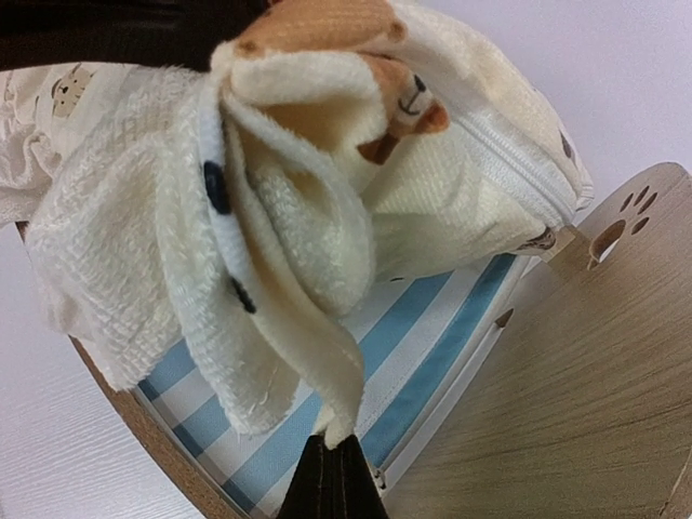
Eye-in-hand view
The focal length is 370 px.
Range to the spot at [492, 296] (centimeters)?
The camera is separated from the spot at [492, 296] by 26.8 cm.

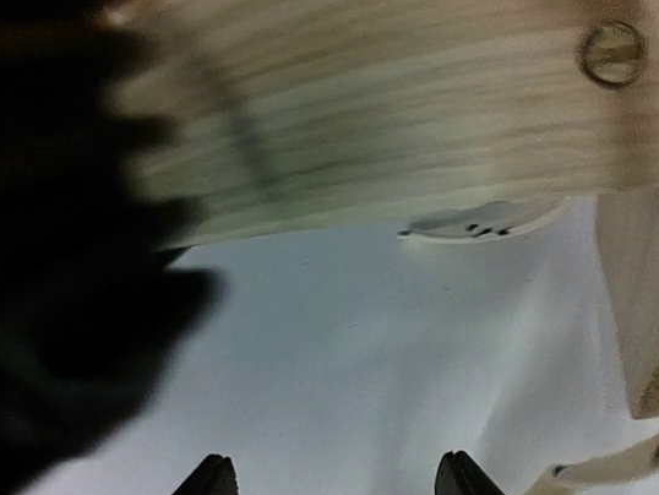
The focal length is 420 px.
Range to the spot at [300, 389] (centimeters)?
The camera is separated from the spot at [300, 389] by 19.2 cm.

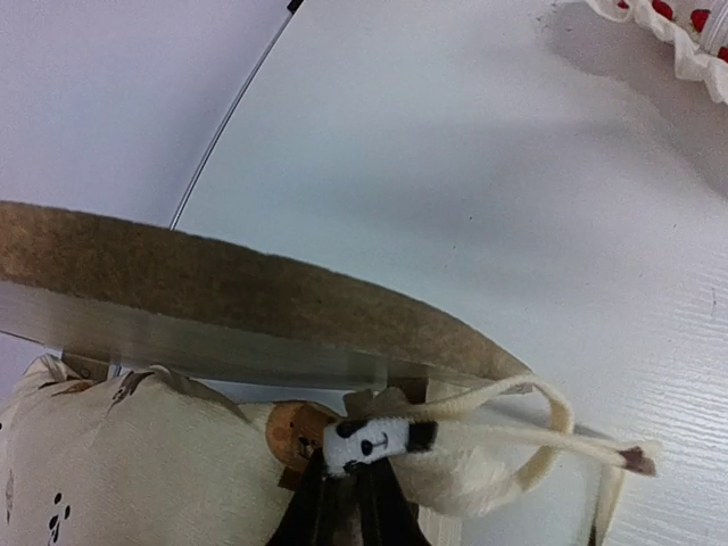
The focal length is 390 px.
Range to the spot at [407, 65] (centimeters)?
The camera is separated from the spot at [407, 65] by 34.2 cm.

